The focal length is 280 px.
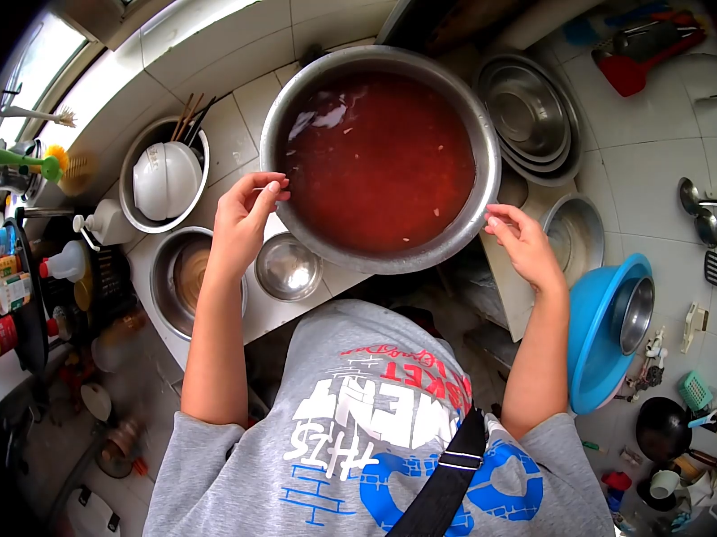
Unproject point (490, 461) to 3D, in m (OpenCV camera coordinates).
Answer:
(0.117, 0.179, 0.186)

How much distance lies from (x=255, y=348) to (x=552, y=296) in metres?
1.524

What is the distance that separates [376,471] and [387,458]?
26 millimetres

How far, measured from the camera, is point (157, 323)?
0.517 m

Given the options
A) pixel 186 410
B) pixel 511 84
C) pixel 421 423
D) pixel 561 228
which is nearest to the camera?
pixel 421 423

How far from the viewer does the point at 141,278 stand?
49.6 centimetres

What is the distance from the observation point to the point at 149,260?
490 mm

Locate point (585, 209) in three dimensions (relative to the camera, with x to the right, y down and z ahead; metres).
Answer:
(0.605, -0.166, 0.544)

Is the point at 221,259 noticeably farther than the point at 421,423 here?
Yes

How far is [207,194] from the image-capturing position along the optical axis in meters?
0.483

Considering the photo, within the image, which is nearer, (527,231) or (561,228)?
(527,231)

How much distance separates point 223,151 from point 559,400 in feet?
2.407

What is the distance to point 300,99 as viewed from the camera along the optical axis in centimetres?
41.3

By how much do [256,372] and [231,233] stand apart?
1.139 metres

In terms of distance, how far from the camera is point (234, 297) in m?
0.292

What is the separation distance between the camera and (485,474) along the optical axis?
0.170 meters

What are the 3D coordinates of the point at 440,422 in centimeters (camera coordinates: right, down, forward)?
(8.3, 16.2, 24.8)

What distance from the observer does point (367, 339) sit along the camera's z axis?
440 mm

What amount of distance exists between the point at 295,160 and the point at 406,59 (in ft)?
0.935

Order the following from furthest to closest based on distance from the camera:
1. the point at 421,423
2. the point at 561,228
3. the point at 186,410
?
the point at 561,228 > the point at 186,410 > the point at 421,423

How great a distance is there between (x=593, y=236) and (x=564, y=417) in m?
0.569

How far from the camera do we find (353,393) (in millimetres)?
268

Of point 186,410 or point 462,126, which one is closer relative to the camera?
point 186,410
